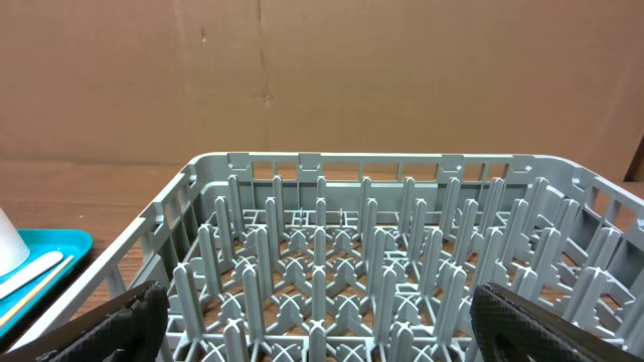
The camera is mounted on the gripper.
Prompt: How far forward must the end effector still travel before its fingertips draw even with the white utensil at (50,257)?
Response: That'd be 23.2 cm.

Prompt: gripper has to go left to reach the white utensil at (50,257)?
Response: yes

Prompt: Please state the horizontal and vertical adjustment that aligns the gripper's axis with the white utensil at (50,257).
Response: It's 31.6 cm left and 16.9 cm down in the gripper's frame.

